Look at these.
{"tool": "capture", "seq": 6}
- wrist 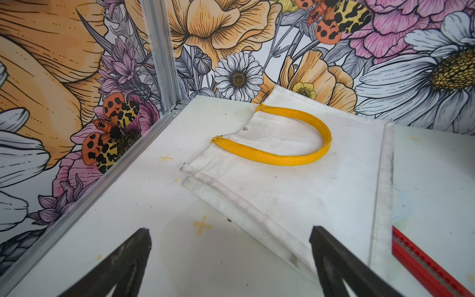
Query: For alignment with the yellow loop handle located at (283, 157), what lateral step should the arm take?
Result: 7 centimeters to the right.
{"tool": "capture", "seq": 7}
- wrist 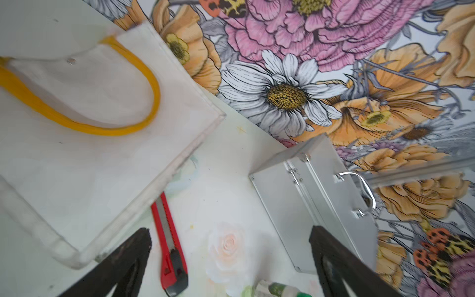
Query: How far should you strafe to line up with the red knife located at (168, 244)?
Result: 10 centimeters to the left.
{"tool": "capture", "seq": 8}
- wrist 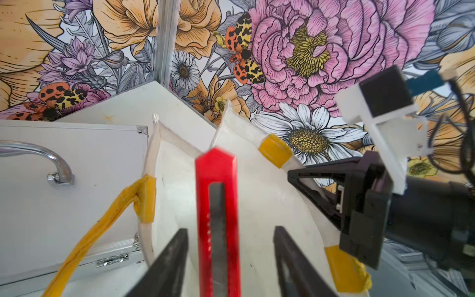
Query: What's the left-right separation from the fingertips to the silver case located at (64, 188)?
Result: 19 centimeters to the left.
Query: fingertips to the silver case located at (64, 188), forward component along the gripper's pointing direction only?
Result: 8 centimeters.
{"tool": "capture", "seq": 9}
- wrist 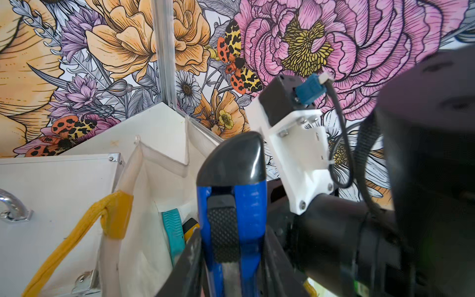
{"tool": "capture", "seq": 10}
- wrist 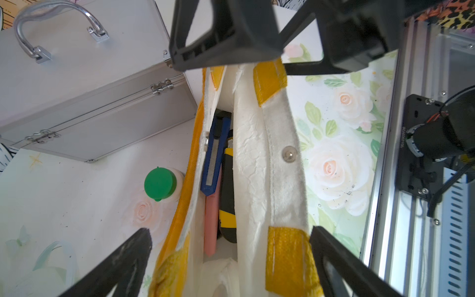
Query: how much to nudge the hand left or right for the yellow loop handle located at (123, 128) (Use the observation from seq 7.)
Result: 17 centimeters to the left.
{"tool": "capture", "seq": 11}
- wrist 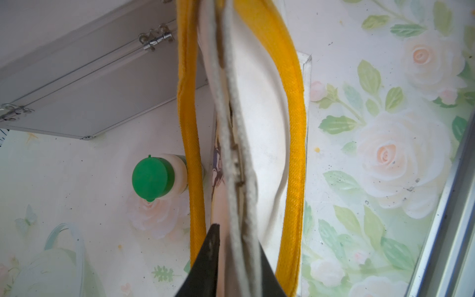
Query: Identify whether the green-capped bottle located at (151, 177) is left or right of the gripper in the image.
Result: Left.
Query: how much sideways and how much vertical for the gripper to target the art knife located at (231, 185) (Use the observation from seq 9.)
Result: 0 centimeters to the left, 4 centimeters up.
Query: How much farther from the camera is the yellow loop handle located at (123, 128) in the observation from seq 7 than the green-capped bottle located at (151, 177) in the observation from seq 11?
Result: 9 centimeters.
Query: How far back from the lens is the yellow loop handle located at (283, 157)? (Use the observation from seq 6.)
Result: 23 centimeters.
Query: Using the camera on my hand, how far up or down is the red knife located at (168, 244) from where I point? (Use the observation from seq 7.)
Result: 17 centimeters down.
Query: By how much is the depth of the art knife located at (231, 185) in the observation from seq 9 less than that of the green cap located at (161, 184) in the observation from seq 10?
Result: 15 centimeters.
